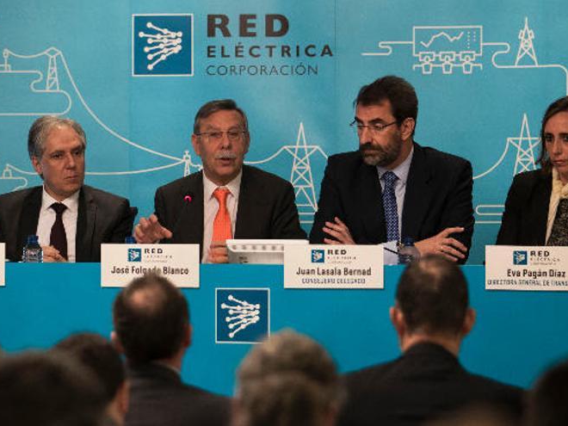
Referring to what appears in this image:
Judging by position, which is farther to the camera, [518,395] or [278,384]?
[518,395]

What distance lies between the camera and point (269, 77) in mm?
12562

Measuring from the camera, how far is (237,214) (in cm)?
1006

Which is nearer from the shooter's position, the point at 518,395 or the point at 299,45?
the point at 518,395

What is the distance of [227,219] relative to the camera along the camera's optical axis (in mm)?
10079

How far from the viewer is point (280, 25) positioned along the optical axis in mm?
12515

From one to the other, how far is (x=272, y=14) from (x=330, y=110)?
0.66 meters

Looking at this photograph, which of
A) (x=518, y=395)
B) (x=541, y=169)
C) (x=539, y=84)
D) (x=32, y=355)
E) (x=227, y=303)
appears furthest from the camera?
(x=539, y=84)

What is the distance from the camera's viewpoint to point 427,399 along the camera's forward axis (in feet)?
16.0

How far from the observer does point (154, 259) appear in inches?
312

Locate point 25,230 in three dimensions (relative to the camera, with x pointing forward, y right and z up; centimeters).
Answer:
(989, -120, -8)

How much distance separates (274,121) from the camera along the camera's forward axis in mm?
12531

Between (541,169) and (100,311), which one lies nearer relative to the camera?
(100,311)

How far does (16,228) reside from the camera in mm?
9869

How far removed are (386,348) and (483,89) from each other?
188 inches

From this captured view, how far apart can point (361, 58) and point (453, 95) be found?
1.89 feet

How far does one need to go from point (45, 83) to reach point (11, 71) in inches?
8.7

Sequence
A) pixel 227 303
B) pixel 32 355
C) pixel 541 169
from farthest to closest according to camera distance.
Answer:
pixel 541 169 → pixel 227 303 → pixel 32 355

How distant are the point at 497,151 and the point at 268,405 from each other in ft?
31.6

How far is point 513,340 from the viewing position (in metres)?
7.73

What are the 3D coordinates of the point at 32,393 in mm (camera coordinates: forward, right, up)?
(2328, -274, -197)

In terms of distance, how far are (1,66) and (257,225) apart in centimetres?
334

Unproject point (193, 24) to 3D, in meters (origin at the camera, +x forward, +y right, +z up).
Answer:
(12.56, -0.53, 1.11)
